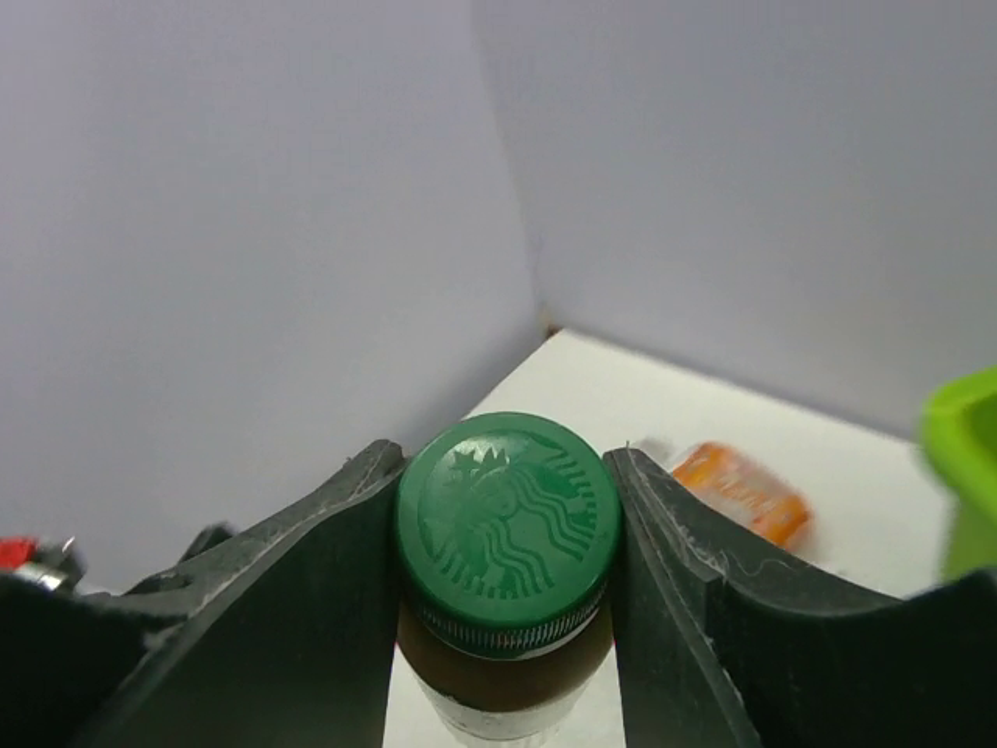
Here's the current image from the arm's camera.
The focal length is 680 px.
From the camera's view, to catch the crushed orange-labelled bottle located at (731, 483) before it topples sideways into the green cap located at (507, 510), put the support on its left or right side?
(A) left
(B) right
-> A
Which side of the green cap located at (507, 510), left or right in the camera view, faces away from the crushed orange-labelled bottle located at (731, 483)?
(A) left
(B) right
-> A
